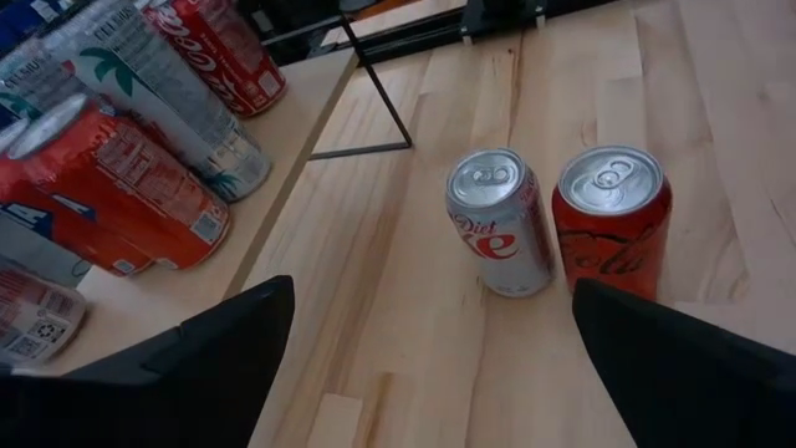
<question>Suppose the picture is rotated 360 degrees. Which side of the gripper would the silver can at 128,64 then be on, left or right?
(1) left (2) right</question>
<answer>(1) left</answer>
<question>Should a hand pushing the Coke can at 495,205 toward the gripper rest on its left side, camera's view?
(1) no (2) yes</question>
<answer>(1) no</answer>
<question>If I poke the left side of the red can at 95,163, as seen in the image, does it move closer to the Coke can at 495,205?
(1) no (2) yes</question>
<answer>(2) yes</answer>
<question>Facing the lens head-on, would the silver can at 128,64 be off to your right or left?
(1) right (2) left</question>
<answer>(1) right</answer>
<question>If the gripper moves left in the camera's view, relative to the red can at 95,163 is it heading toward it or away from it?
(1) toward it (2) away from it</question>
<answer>(1) toward it</answer>
